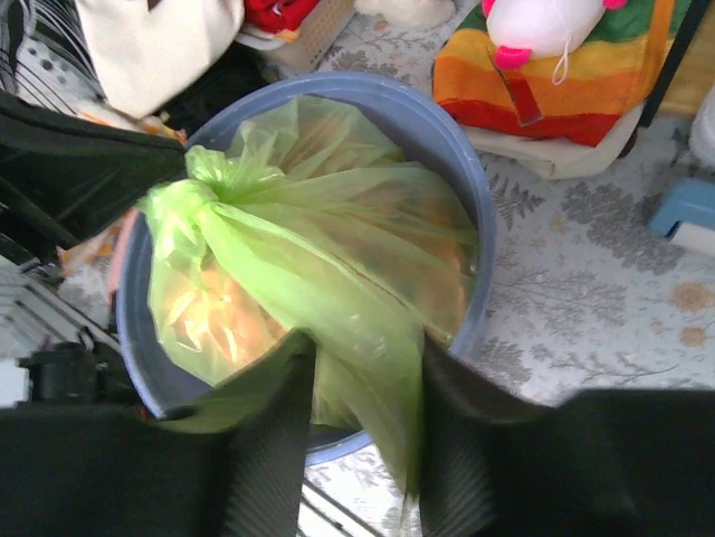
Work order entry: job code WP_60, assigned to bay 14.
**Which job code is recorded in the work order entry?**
WP_60

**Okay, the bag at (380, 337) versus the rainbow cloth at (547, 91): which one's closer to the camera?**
The bag.

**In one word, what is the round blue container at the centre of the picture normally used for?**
Storage

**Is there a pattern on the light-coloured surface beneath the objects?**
Yes, there is.

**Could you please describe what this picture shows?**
A dark gripper is positioned over a round blue container holding a translucent green plastic bag, with assorted fabric items and a plush toy on a patterned surface nearby.

